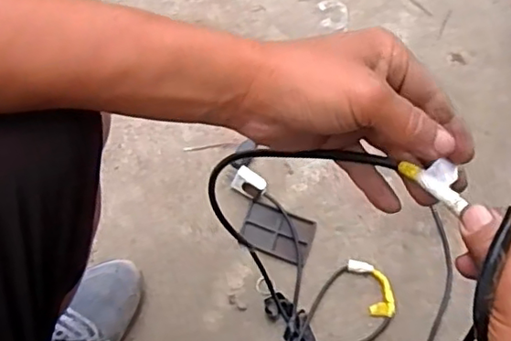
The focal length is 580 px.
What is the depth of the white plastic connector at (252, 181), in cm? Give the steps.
Endpoints: (235, 174), (264, 192)
Real size ~ 4.9 cm
Apparent size = sqrt((264 - 235)**2 + (192 - 174)**2) = 34 px
Distance = focal length * real size / apparent size = 580 * 4.9 / 34 = 83.6 cm
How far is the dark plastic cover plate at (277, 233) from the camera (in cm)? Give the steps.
Endpoints: (244, 220), (311, 246)
Real size ~ 10.0 cm
Apparent size = sqrt((311 - 244)**2 + (246 - 220)**2) = 72 px
Distance = focal length * real size / apparent size = 580 * 10.0 / 72 = 80.6 cm
